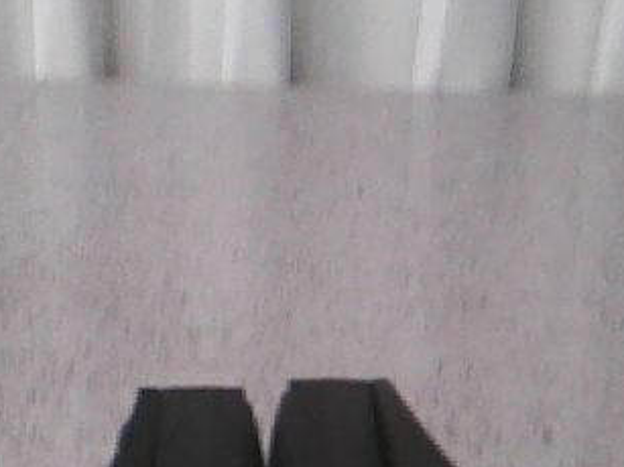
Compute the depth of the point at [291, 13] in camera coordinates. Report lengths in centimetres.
71.0 centimetres

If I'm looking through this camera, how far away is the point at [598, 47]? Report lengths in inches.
28.4 inches

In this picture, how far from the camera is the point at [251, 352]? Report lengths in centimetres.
35.7 centimetres

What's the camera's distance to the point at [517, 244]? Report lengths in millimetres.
460 millimetres

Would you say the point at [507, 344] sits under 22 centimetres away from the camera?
No

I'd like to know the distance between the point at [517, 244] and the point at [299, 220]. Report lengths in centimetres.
9.9 centimetres

